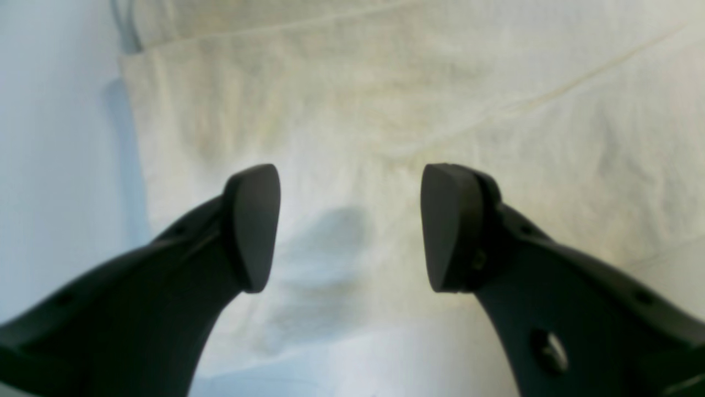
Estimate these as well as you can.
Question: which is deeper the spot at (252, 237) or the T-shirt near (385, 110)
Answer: the T-shirt near (385, 110)

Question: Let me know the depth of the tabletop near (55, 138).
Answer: 6.0 inches

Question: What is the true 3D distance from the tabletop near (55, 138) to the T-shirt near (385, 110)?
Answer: 6.7 inches

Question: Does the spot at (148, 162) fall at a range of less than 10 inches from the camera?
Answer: yes

